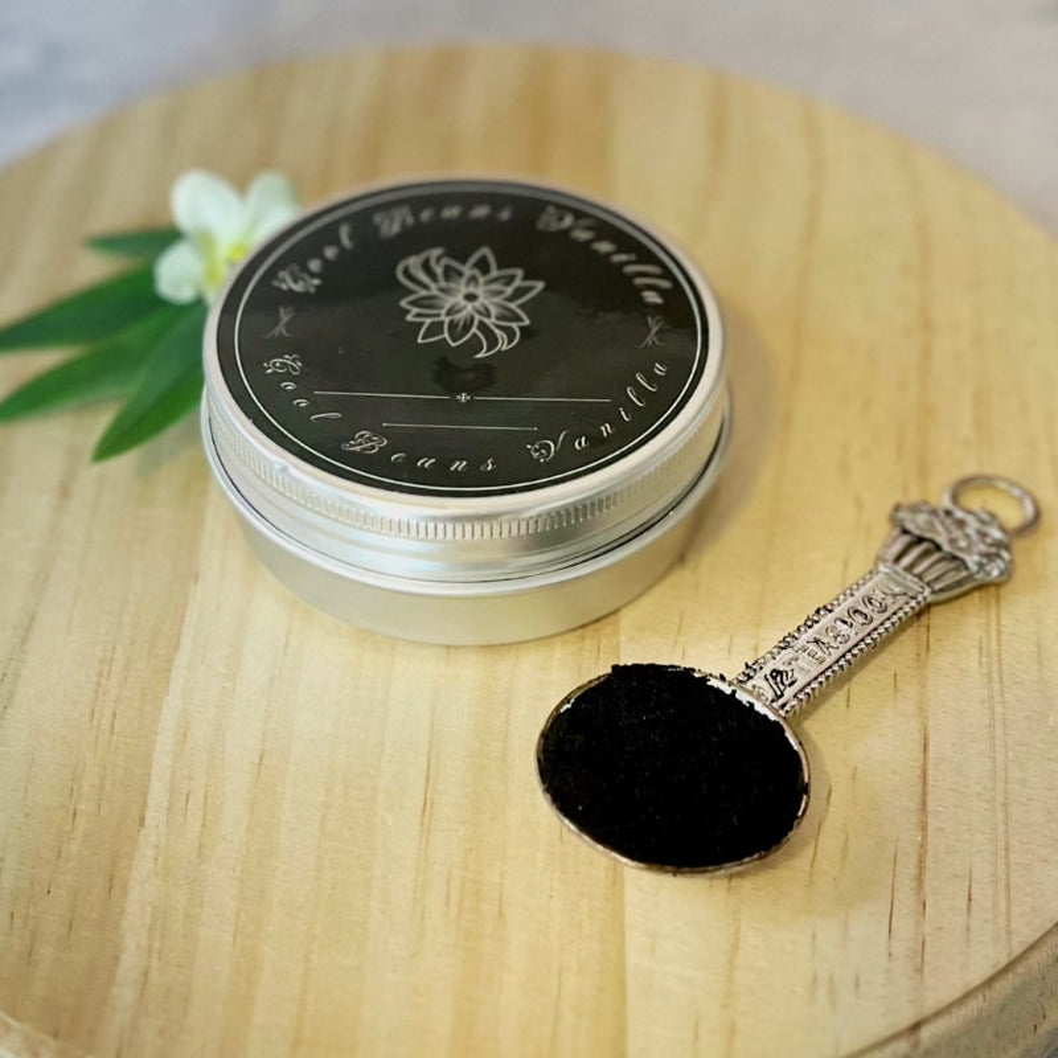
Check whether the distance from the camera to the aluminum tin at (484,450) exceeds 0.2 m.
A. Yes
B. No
A.
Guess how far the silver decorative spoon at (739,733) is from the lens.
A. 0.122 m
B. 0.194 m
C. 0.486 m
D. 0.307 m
D.
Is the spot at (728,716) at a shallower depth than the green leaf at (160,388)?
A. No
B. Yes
B.
